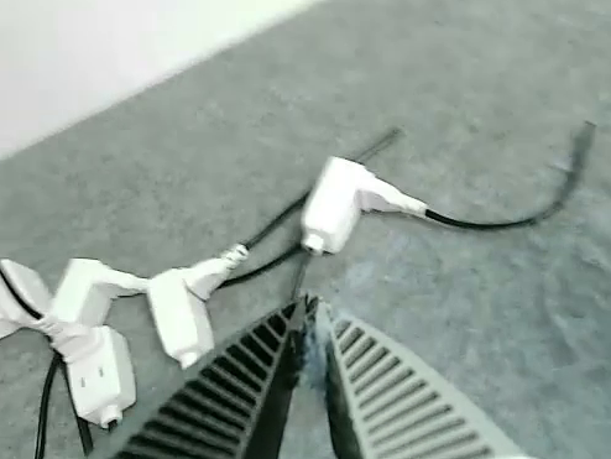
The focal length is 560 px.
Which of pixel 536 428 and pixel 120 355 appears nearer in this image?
pixel 536 428

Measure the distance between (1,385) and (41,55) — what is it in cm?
27.4

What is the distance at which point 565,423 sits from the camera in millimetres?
229

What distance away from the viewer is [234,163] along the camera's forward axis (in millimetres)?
375

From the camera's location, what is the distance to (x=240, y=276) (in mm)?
325

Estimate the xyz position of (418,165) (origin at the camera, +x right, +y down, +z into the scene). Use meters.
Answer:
(0.066, -0.037, 0.321)

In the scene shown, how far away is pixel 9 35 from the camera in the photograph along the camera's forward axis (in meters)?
0.457

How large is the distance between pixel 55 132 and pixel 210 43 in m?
0.146

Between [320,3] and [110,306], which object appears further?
[320,3]

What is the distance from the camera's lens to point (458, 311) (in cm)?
26.9

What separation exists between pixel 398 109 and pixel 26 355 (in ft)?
0.905

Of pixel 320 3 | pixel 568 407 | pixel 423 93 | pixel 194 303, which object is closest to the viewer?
pixel 568 407

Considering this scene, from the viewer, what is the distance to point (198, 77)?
0.438m

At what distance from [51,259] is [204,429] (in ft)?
1.108

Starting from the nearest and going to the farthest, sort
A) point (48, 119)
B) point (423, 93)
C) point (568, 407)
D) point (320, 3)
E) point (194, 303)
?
1. point (568, 407)
2. point (194, 303)
3. point (423, 93)
4. point (320, 3)
5. point (48, 119)

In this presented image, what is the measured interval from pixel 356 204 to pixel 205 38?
0.749ft

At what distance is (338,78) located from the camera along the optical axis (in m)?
0.382

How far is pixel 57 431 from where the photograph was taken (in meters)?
0.317

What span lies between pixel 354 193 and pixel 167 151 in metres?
0.156

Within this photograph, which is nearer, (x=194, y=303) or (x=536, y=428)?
(x=536, y=428)

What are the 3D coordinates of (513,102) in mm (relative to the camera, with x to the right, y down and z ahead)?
(121, -74, 320)

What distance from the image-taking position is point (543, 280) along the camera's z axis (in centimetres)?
26.2

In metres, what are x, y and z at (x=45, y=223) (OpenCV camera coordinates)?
(-0.186, -0.004, 0.412)
